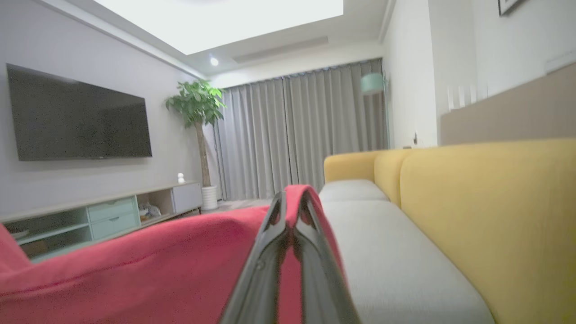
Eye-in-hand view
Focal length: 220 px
**Question:** What's the camera's distance to the spot at x=362, y=36?
**Answer:** 317 centimeters

**Question:** Please report the distance between the lens and the spot at x=204, y=121.
**Answer:** 341 centimeters

**Question:** Of the spot at x=446, y=148 and the spot at x=106, y=224, which is a longer way from the camera?
**Answer:** the spot at x=106, y=224

**Question:** hey which is further back, the spot at x=174, y=60 or the spot at x=405, y=35
**Answer:** the spot at x=174, y=60

**Question:** How far is the spot at x=143, y=82 from me, looking through this camera?
**Answer:** 272 centimeters

**Question:** The spot at x=362, y=36 to the spot at x=204, y=121, how far?
**Answer:** 266 centimeters

